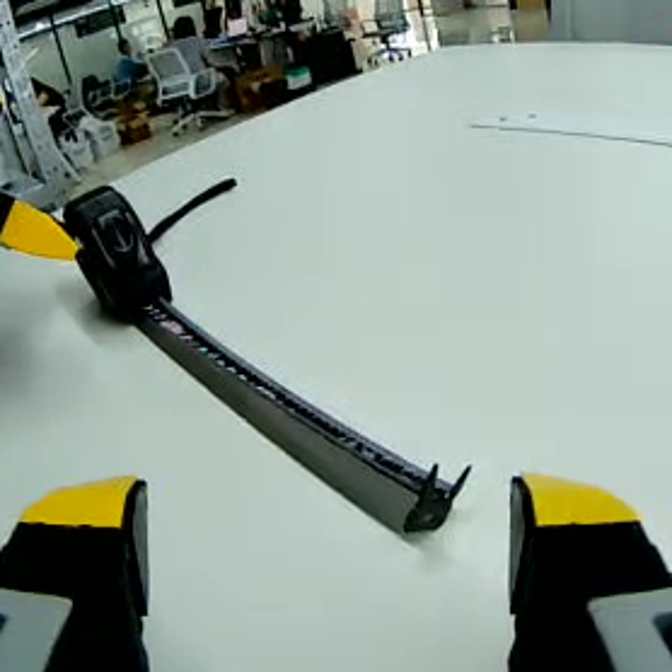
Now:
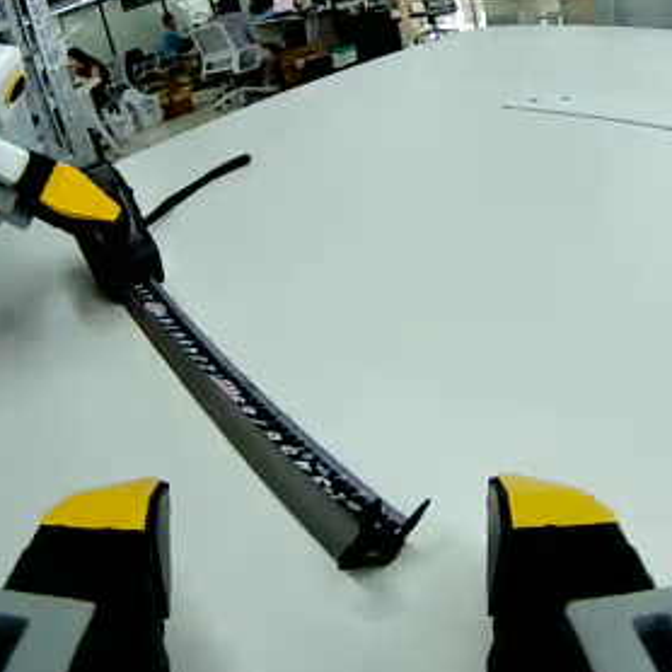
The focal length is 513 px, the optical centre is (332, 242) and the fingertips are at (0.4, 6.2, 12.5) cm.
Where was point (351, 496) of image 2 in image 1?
[404, 473]
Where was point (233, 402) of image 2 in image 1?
[277, 411]
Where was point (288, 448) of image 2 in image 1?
[338, 444]
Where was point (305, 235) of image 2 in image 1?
[305, 253]
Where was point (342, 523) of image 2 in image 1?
[396, 498]
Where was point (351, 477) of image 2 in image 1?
[400, 461]
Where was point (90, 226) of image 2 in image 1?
[89, 251]
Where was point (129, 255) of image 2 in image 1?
[138, 277]
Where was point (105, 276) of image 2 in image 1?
[114, 298]
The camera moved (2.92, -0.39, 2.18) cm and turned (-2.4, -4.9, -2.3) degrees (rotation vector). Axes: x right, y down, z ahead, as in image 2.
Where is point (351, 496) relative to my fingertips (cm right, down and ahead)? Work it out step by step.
Match in image 1: (404, 473)
Lens distortion: noticeable, but triangulation still works here
With the camera's turn undone = (404, 473) rotated by (2.4, 4.9, 2.3) degrees = (439, 454)
Parallax in x = 439 - 351 = 88 px
Pixels from centre = 439 - 332 = 107 px
Depth = (focal length × move right - pixels from centre × move ahead) / parallax = (513 × 2.92 - 107 × 2.18) / 88 = (1497.96 - 233.26) / 88 = 1264.7 / 88 = 14.4 cm
Right of the camera ≈ 0.6 cm
Down from the camera ≈ 7.8 cm
From the fingertips = (right, down, depth) - fingertips = (0.6, 7.8, 14.4) - (0.4, 6.2, 12.5) = (0.2, 1.6, 1.9) cm
Between the fingers? no
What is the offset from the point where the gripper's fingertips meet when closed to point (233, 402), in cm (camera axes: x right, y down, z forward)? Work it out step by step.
Match in image 1: (277, 411)
Lens distortion: small
With the camera's turn undone = (277, 411) rotated by (2.4, 4.9, 2.3) degrees = (315, 385)
Parallax in x = 315 - 233 = 82 px
Pixels from centre = 315 - 332 = -17 px
Depth = (focal length × move right - pixels from centre × move ahead) / parallax = (513 × 2.92 - (-17) × 2.18) / 82 = (1497.96 - (-37.06)) / 82 = 1535.02 / 82 = 18.7 cm
Right of the camera ≈ -3.8 cm
Down from the camera ≈ 6.1 cm
From the fingertips = (right, down, depth) - fingertips = (-3.8, 6.1, 18.7) - (0.4, 6.2, 12.5) = (-4.2, -0.1, 6.2) cm
Between the fingers? no
